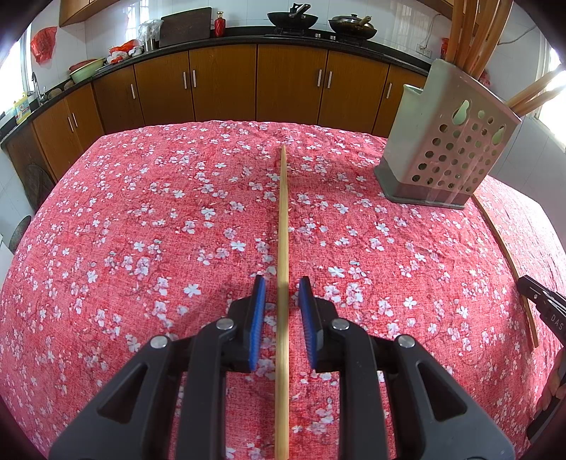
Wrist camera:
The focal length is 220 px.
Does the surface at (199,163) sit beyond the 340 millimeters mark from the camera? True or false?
false
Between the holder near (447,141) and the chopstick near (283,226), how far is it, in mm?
162 millimeters
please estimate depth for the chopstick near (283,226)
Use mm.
160 millimeters, roughly.
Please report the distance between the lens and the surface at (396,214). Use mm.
183 millimeters or so.
